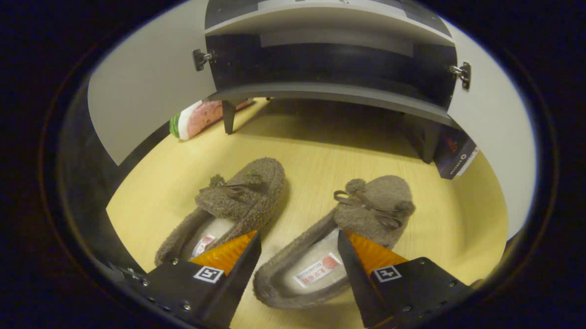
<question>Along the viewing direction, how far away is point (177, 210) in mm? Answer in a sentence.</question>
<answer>The estimated depth of point (177, 210) from the camera is 220 mm.</answer>
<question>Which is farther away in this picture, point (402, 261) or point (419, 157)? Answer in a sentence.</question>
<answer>Of point (402, 261) and point (419, 157), the camera is farther from point (419, 157).</answer>
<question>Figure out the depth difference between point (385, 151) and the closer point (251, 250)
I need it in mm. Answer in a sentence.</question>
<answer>Depth-wise, point (385, 151) exceeds point (251, 250) by 170 mm.</answer>
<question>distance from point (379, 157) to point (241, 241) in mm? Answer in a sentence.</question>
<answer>The distance from point (379, 157) to point (241, 241) is 271 mm.</answer>
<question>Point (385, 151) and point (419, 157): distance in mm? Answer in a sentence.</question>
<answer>In the real scene, point (385, 151) and point (419, 157) are separated by 83 mm, point to point.</answer>
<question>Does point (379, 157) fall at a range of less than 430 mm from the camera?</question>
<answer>Yes</answer>
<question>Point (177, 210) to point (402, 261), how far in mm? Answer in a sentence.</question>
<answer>Going straight from point (177, 210) to point (402, 261) covers 320 mm.</answer>
